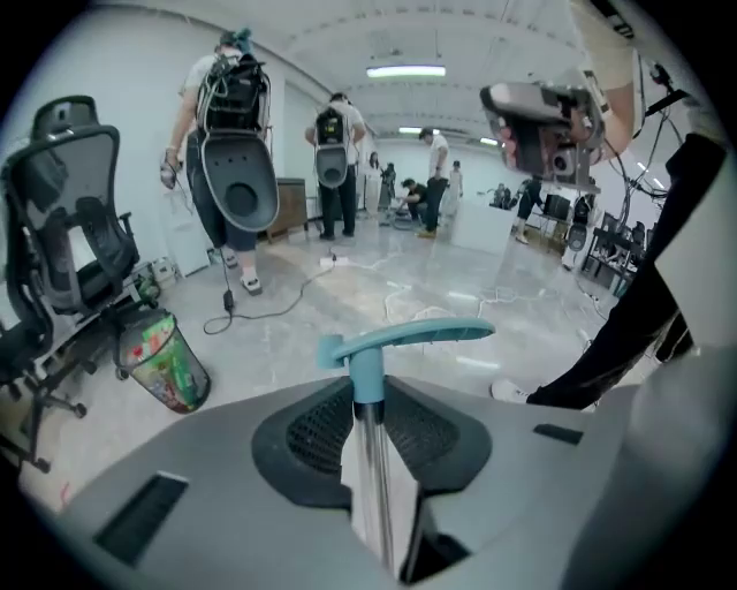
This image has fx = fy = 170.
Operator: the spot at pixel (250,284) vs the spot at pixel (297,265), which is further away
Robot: the spot at pixel (297,265)
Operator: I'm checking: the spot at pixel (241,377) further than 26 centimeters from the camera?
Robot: yes
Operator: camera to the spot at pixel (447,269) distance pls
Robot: 148.9 centimeters
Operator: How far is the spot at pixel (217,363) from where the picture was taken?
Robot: 57.0 centimeters
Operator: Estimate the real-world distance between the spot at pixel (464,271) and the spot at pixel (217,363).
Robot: 182.5 centimeters
